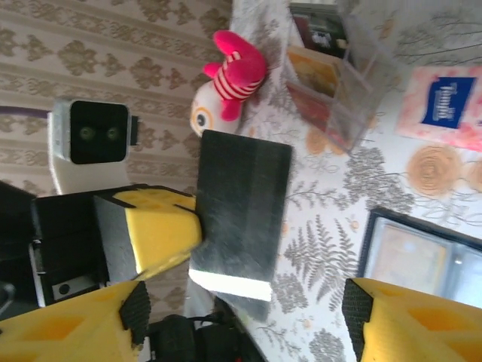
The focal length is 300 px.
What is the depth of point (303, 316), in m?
0.357
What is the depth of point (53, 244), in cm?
17.1
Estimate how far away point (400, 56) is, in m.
0.262
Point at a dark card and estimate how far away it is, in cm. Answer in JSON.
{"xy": [245, 203], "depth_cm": 13.8}
